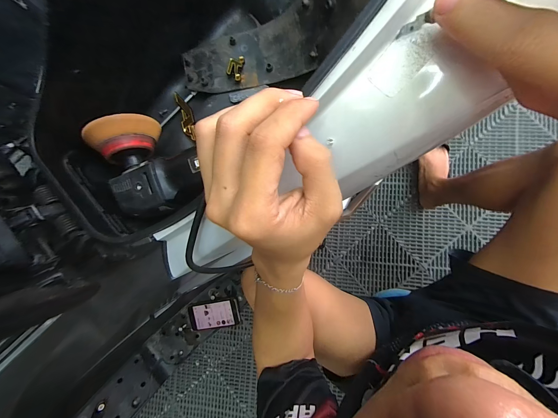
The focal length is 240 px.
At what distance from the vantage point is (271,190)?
0.429ft

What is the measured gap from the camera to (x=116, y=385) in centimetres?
55.5

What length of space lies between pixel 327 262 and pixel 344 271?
64 mm

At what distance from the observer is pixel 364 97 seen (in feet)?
0.521

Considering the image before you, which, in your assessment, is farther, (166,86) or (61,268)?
(166,86)

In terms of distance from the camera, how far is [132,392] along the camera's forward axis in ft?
1.846

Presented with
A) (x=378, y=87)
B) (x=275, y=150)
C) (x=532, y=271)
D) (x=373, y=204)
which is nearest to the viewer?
(x=275, y=150)

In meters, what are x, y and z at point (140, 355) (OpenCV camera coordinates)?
(-0.343, 0.365, 0.605)

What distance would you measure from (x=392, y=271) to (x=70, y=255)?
0.859 meters

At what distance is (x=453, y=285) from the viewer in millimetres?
526

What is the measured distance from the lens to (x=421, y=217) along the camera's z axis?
0.839 m

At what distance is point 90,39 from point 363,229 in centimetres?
81.6

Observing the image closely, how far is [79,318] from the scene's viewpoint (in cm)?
35.6

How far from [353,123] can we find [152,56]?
36.0cm

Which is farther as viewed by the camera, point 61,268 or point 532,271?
point 532,271

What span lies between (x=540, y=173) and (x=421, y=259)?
51.1 cm

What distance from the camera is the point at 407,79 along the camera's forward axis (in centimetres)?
14.9

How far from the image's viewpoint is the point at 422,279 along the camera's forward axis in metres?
0.816

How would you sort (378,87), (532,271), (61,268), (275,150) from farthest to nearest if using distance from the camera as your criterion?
(532,271) > (61,268) > (378,87) > (275,150)

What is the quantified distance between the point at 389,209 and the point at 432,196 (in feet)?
0.459

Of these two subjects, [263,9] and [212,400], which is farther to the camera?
[212,400]

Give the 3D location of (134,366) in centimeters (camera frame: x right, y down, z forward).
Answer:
(-34.8, 38.1, 58.7)

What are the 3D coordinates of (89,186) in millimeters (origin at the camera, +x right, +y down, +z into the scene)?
(-252, -30, 324)
